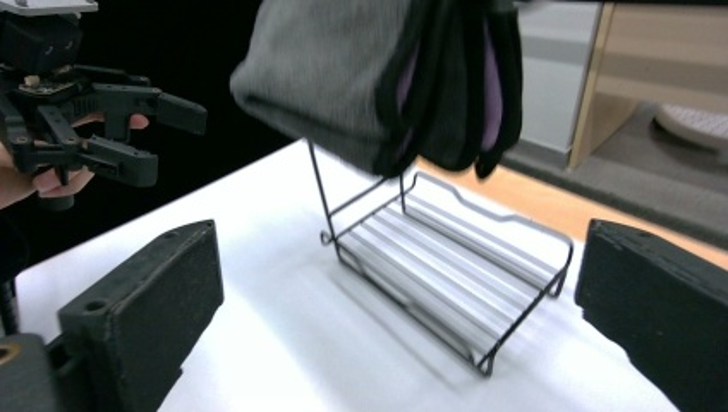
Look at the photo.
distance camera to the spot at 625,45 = 116.2 centimetres
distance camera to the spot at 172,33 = 119.2 centimetres
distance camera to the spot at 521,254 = 39.3 centimetres
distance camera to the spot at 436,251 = 41.2 centimetres
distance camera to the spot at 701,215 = 119.5 centimetres
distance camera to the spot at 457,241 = 42.0 centimetres
